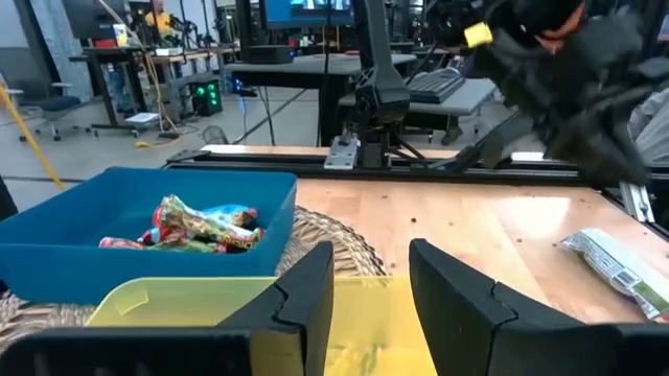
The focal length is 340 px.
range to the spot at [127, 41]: 3.92 meters
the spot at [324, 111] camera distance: 1.03 meters
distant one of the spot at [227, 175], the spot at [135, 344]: the spot at [227, 175]
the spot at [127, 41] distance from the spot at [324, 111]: 4.07 meters
